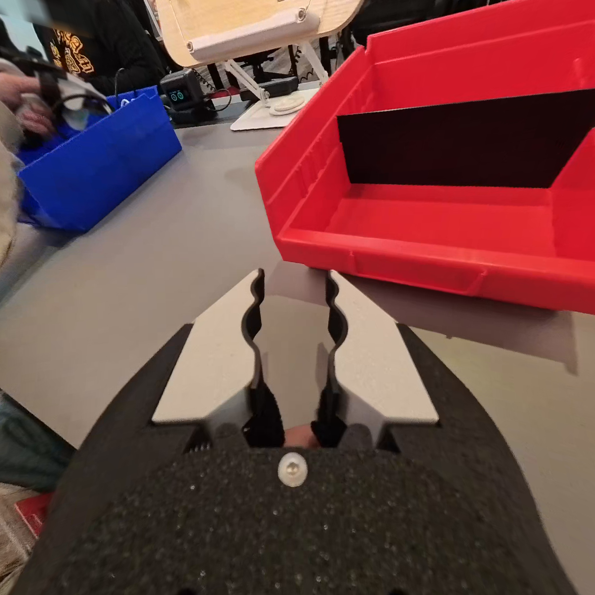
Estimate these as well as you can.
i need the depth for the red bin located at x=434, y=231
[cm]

22.6 centimetres

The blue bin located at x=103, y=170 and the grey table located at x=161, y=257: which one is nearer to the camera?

the grey table

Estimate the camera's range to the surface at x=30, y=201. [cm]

36.2 centimetres

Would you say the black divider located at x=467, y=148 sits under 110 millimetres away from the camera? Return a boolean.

false

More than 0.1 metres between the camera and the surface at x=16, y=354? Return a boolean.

true

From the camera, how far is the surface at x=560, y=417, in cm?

13.3 centimetres

